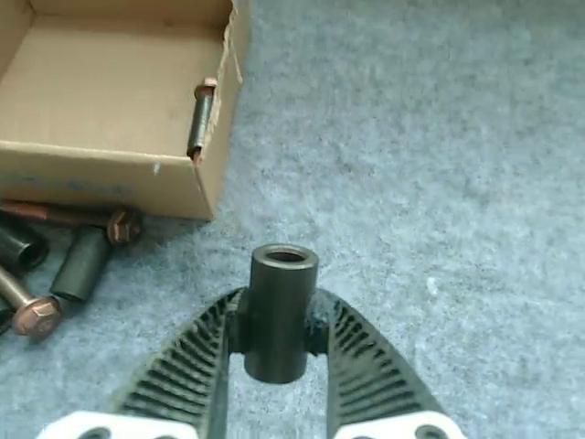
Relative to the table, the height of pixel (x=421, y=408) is 11.6 cm.
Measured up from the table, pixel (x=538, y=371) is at 0.0 cm.
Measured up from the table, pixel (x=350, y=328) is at 9.8 cm.
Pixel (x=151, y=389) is 11.3 cm above the table.
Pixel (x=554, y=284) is 0.0 cm above the table.
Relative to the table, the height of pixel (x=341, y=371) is 10.8 cm.
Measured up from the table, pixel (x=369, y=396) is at 11.3 cm.
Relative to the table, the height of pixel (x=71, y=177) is 3.6 cm.
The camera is 20.2 cm above the table.
